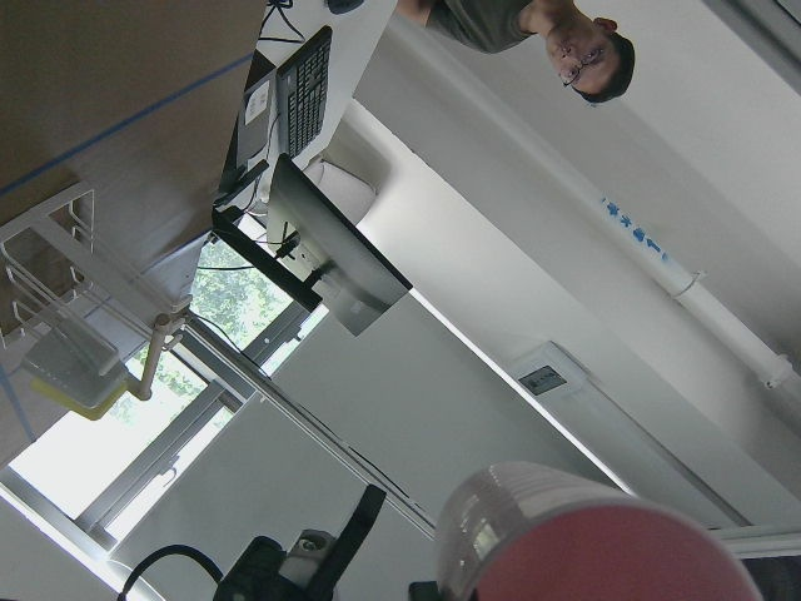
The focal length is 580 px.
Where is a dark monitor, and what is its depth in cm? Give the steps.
Location: (323, 262)
Edges: (268, 211), (374, 320)
Span in the image = √((374 − 268)² + (320 − 211)²) = 152 px
Physical span ≈ 31.1 cm
Distance from the camera = focal length × physical span ÷ span in the image = 580 × 31.1 ÷ 152 = 118.7 cm
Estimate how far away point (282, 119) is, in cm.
123.3
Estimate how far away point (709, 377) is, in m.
2.46
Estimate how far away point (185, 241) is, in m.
1.01
